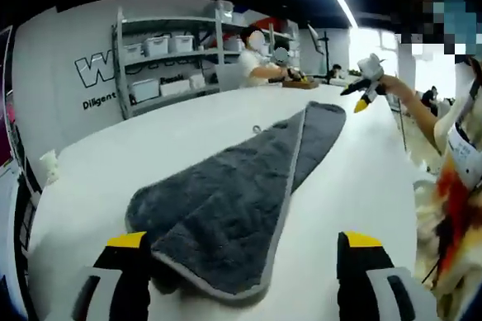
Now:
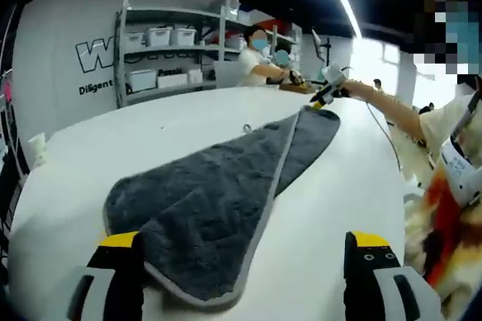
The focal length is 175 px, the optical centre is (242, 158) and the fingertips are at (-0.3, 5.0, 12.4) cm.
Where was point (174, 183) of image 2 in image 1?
[194, 188]
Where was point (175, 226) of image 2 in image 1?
[200, 229]
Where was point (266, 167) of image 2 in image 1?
[281, 165]
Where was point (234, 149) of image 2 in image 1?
[248, 151]
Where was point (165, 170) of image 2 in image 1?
[181, 177]
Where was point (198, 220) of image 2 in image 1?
[221, 221]
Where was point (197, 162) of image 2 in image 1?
[213, 167]
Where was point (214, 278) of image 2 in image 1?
[241, 273]
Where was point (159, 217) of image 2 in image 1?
[185, 221]
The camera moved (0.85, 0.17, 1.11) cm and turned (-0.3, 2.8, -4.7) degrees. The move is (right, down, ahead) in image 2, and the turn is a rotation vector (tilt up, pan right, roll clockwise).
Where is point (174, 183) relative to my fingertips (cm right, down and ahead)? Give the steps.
Same point in image 1: (194, 188)
Lens distortion: small
Without the rotation = (194, 188) rotated by (0.3, -2.8, 4.7) degrees = (182, 183)
Parallax in x = 182 - 174 = 8 px, too small to triangulate
Depth ~ 23.9 cm
Right of the camera ~ -9.9 cm
Down from the camera ~ 3.7 cm
From the fingertips = (right, down, depth) - fingertips = (-9.9, 3.7, 23.9) - (-0.3, 5.0, 12.4) = (-9.6, -1.3, 11.5) cm
Would closing now pinch that exact spot? no
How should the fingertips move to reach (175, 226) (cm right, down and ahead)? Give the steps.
Same point in image 1: (200, 229)
Lens distortion: too large to triangulate
Depth ~ 15.1 cm
Right of the camera ~ -6.5 cm
Down from the camera ~ 6.6 cm
From the fingertips = (right, down, depth) - fingertips = (-6.5, 6.6, 15.1) - (-0.3, 5.0, 12.4) = (-6.2, 1.6, 2.7) cm
Would closing now pinch that exact spot? no
